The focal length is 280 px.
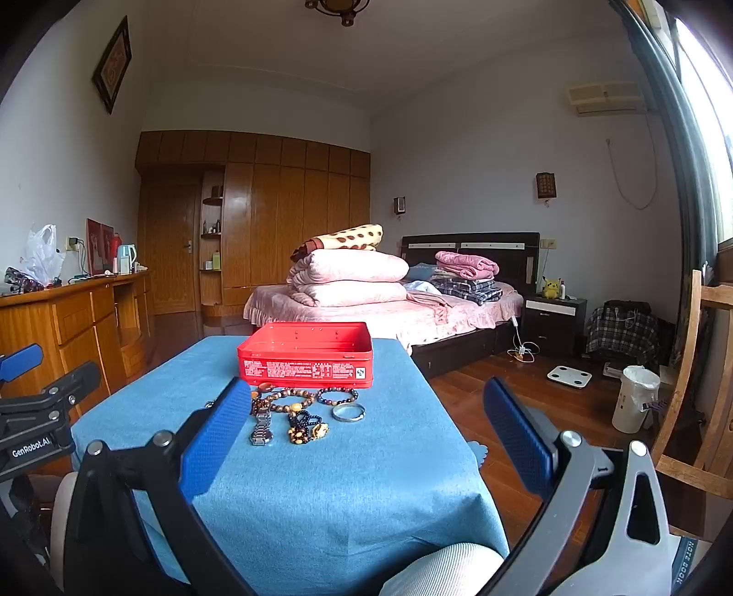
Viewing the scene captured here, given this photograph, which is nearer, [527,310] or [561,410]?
[561,410]

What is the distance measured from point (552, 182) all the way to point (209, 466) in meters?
2.872

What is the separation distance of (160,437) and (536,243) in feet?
9.091

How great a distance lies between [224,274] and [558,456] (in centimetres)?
382.5

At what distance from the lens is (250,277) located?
353.9 cm

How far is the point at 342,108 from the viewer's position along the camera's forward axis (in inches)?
151.89

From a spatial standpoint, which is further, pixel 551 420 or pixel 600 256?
pixel 600 256

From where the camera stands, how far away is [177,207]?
127.95 inches

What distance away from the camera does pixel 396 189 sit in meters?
3.840

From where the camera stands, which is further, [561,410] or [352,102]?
[352,102]

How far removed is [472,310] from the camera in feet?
6.022

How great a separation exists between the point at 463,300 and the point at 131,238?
161.32 inches

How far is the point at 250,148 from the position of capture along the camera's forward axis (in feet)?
10.629

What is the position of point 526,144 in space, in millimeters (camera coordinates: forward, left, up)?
(2167, -1588, 1567)

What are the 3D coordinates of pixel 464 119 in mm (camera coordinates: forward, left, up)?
(2717, -1158, 2162)

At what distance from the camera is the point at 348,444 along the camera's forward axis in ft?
1.038

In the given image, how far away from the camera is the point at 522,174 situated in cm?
228.2

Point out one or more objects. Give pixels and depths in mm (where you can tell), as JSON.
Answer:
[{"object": "wood floor", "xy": [529, 400]}, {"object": "silver ring bangle", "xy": [349, 413]}, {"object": "metal watch", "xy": [261, 429], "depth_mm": 329}, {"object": "open red tin box", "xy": [306, 355], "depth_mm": 466}, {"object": "wooden chair", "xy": [685, 369]}, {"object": "white bin", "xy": [635, 399]}]
